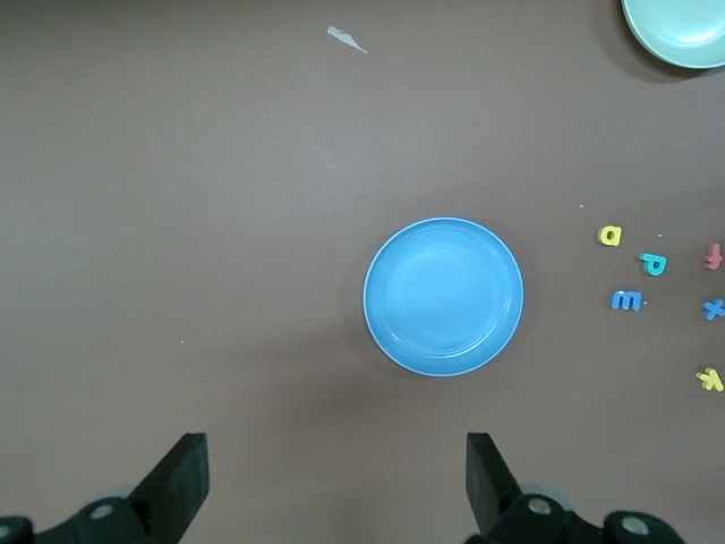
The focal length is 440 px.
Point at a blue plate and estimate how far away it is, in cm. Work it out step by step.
Pixel: (444, 286)
Edges: (364, 296), (522, 296)
Size in pixels = 522 - 364 = 158 px
True size: about 19.5 cm
Distance = focal length * true size / size in pixels = 440 * 19.5 / 158 = 54.3 cm
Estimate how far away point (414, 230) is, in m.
0.53
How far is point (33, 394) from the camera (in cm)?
56.5
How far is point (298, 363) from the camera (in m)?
0.57
